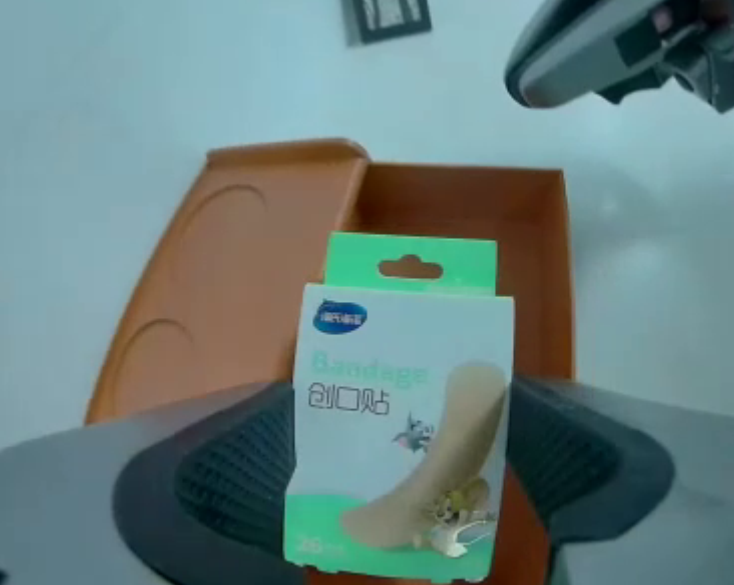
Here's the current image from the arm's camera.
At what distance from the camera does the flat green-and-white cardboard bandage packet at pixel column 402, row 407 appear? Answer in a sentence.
I'd say 0.093 m.

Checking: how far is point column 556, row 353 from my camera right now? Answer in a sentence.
It's roughly 0.147 m from the lens.

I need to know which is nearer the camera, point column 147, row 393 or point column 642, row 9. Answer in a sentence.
That's point column 642, row 9.

